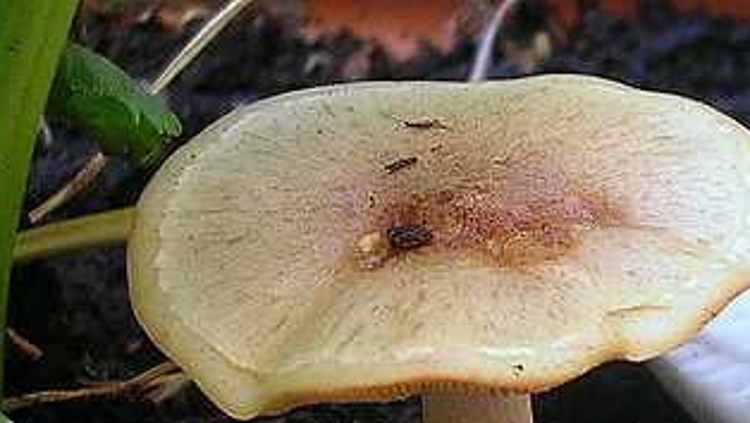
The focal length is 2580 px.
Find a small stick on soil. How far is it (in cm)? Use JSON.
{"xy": [106, 390], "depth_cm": 21.0}
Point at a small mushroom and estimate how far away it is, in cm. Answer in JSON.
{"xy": [447, 297], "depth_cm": 17.0}
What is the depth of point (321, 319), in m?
0.172
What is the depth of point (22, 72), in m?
0.174
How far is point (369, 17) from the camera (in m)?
0.296
